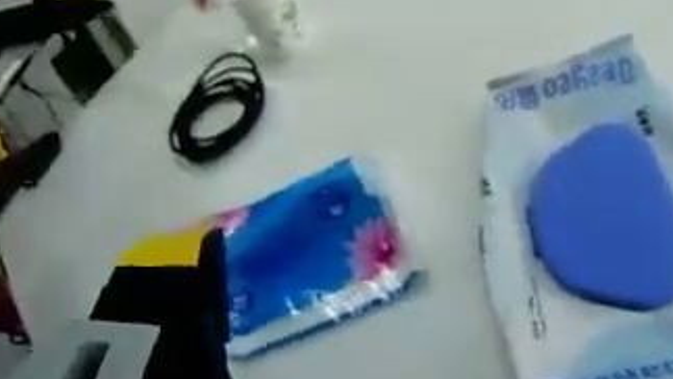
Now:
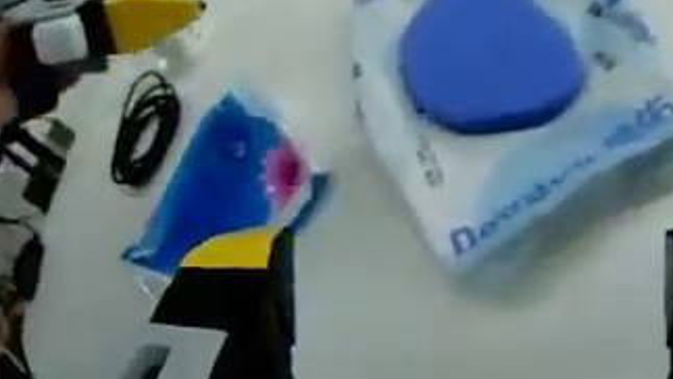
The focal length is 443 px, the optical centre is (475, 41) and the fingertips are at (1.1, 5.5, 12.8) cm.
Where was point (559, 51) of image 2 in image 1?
out of view
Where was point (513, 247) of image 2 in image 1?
out of view
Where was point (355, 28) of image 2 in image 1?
[490, 131]
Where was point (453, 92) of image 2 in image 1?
[574, 252]
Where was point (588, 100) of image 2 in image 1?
out of view
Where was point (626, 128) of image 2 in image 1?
out of view
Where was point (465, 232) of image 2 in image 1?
out of view
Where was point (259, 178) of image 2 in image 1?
[347, 244]
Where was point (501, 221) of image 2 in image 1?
out of view
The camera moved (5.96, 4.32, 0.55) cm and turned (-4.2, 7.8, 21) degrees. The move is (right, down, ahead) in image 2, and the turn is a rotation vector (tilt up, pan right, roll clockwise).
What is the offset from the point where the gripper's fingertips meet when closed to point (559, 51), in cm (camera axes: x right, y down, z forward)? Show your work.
In image 1: out of view, so can't triangulate
Depth by eye ~ 17.9 cm
Right of the camera = (x - centre x) * depth / focal length = (559 - 475) * 17.9 / 443 = 3.4 cm
Down from the camera = (y - centre y) * depth / focal length = (51 - 41) * 17.9 / 443 = 0.4 cm
From the fingertips = (right, down, depth) - fingertips = (3.4, 0.4, 17.9) - (1.1, 5.5, 12.8) = (2.3, -5.1, 5.1) cm
Between the fingers? no
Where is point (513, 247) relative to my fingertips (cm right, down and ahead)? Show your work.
In image 1: out of view, so can't triangulate
Depth by eye ~ 12.6 cm
Right of the camera ~ 1.2 cm
Down from the camera ~ 6.4 cm
From the fingertips = (right, down, depth) - fingertips = (1.2, 6.4, 12.6) - (1.1, 5.5, 12.8) = (0.1, 0.9, -0.2) cm
Between the fingers? yes
